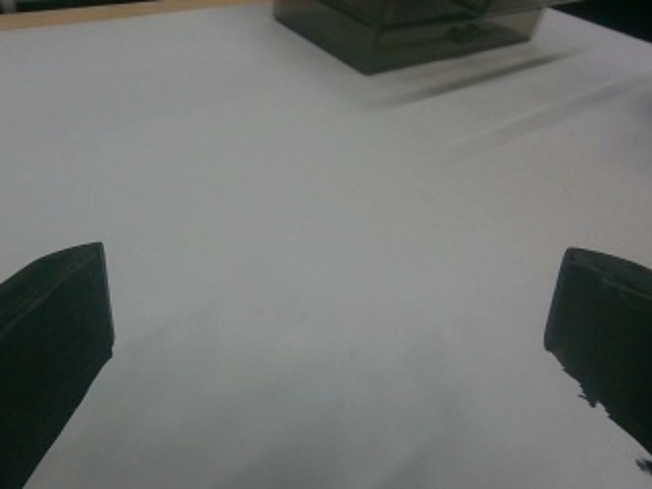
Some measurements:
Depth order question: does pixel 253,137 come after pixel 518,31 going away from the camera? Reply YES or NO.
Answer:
NO
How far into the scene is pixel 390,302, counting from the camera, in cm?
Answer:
19 centimetres
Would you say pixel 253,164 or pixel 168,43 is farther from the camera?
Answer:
pixel 168,43
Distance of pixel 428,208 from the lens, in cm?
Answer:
24 centimetres
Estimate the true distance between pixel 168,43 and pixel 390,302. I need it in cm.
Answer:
28 centimetres
